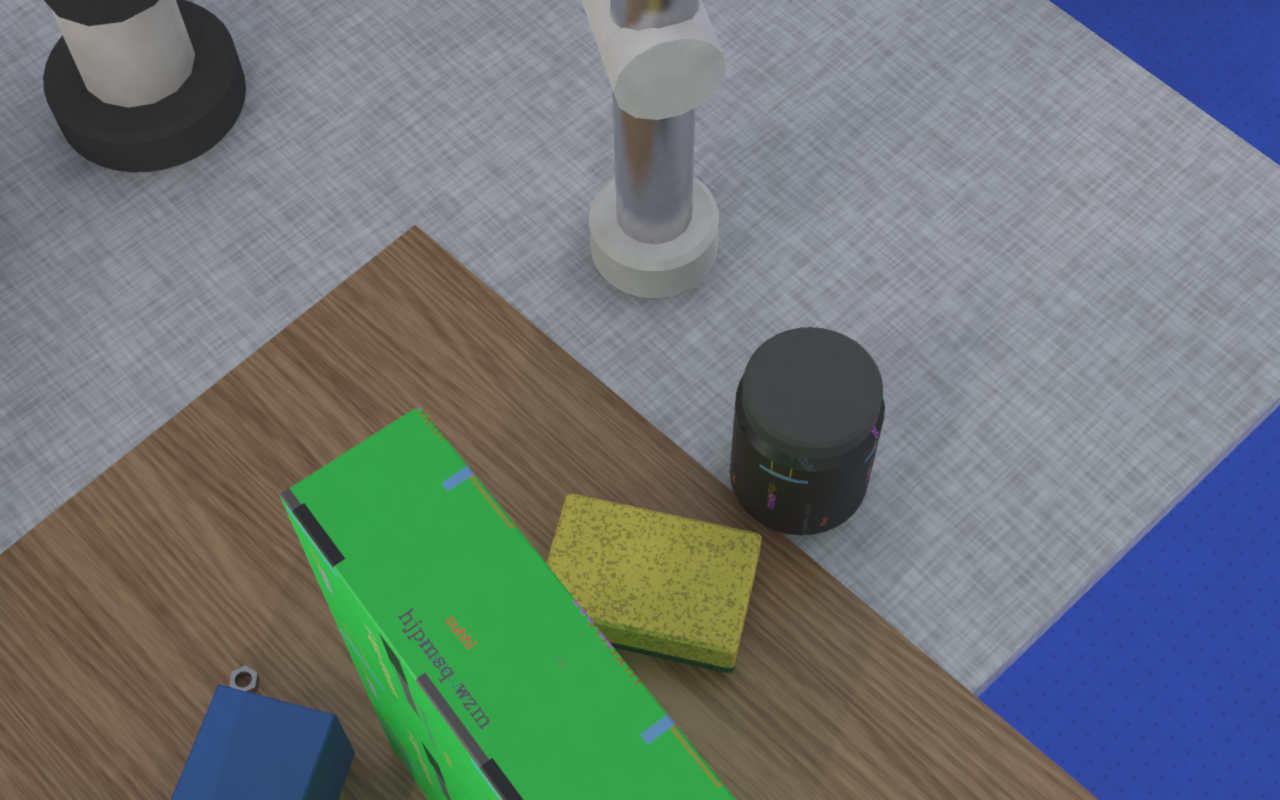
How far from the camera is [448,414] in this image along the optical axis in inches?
35.66

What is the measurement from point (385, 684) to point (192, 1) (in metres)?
0.582

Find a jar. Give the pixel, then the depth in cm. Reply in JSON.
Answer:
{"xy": [806, 430], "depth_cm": 78.7}

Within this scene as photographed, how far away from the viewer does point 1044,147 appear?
0.993m

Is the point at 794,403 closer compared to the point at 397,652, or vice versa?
the point at 397,652

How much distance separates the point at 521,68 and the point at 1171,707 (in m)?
0.988

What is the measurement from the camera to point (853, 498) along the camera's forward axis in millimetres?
846

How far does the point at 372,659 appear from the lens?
0.627 metres

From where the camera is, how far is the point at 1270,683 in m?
1.644

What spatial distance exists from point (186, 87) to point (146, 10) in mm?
67

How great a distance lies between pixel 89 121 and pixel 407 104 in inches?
7.28

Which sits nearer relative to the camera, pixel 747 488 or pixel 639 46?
pixel 639 46

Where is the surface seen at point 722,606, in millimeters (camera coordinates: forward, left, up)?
(816, -40, -101)

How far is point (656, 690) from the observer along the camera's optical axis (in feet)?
2.713

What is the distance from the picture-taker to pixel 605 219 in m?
0.927

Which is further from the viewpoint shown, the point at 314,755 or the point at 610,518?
the point at 610,518

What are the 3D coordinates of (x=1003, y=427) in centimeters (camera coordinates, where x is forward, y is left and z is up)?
(89.9, -19.6, -1.5)

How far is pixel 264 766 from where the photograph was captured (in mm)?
750
